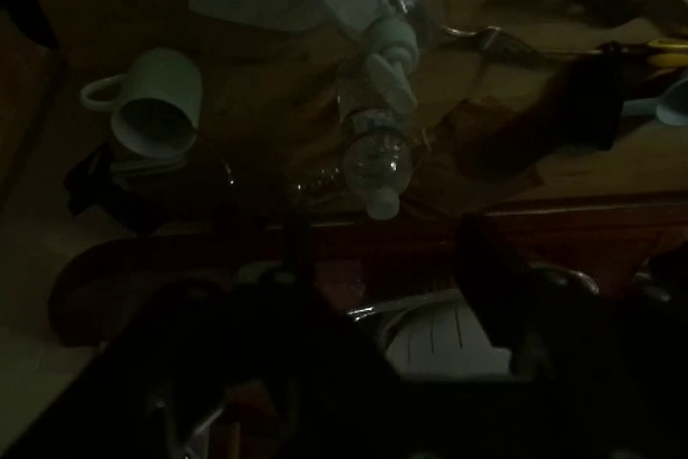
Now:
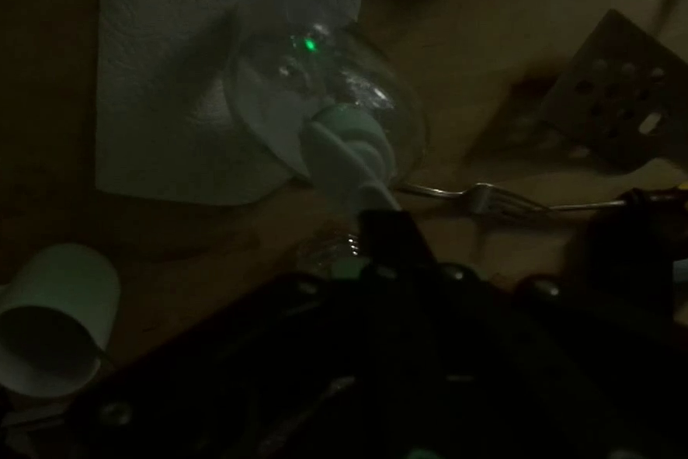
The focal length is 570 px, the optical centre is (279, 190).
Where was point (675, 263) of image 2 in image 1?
[625, 103]
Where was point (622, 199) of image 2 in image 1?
[600, 49]
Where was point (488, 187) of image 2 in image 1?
[496, 30]
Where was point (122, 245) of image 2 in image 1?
[203, 50]
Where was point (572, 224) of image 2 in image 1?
[557, 63]
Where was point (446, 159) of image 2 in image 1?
[466, 5]
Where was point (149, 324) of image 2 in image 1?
[218, 110]
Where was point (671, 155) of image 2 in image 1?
[650, 17]
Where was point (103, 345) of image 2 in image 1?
[196, 125]
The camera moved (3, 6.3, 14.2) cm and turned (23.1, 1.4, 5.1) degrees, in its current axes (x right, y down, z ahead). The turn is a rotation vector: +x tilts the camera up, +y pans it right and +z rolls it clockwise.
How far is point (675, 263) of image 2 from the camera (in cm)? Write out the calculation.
Same point in image 1: (625, 103)
Lens distortion: small
Corrected for the turn = (625, 103) rotated by (-23.1, -1.4, -5.1) degrees = (611, 305)
Shift in x = 611 − 675 = -64 px
Pixels from centre = 611 − 279 = 332 px
Depth = (focal length × move right − pixels from centre × move ahead) / shift = (570 × 3 − 332 × 14.2) / (-64) = (1710 − 4714.4) / (-64) = -3004.4 / (-64) = 46.9 cm
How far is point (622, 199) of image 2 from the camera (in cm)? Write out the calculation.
Same point in image 1: (600, 49)
Lens distortion: small
Corrected for the turn = (600, 49) rotated by (-23.1, -1.4, -5.1) degrees = (571, 256)
Shift in y = 256 − 199 = 57 px
Pixels from centre = 256 − 190 = 66 px
Depth = (focal length × move down − pixels from centre × move ahead) / shift = (570 × 6.3 − 66 × 14.2) / 57 = (3591 − 937.2) / 57 = 2653.8 / 57 = 46.6 cm
